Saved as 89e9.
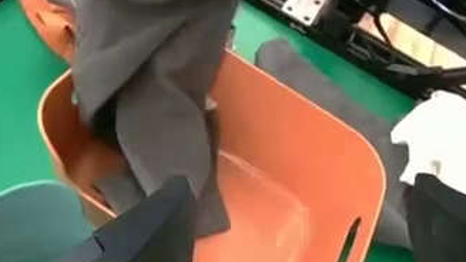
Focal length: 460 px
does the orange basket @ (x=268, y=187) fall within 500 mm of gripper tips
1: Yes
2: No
1
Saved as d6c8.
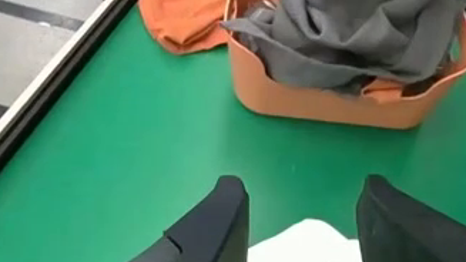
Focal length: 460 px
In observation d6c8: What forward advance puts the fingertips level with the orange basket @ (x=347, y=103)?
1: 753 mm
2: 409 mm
2
